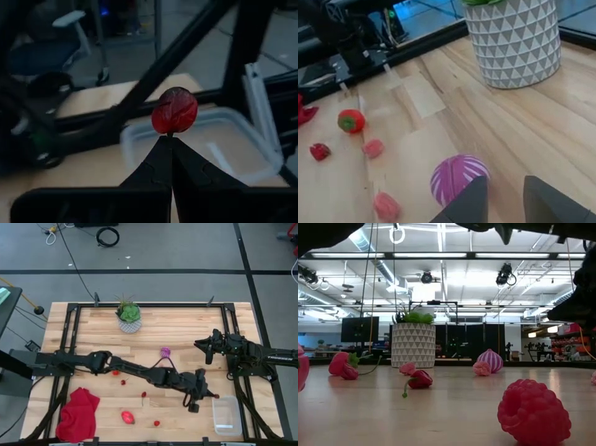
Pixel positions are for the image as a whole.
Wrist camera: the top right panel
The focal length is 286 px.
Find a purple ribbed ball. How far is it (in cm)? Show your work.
Pixel: (458, 177)
Edges: (431, 192), (478, 159)
Size in the image = sqrt((478 - 431)^2 + (192 - 159)^2) = 57 px
Actual size: about 5.2 cm
Depth = focal length * actual size / size in the image = 286 * 5.2 / 57 = 26.1 cm
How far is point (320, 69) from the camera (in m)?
0.85
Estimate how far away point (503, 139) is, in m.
0.34
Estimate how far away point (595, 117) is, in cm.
32.3
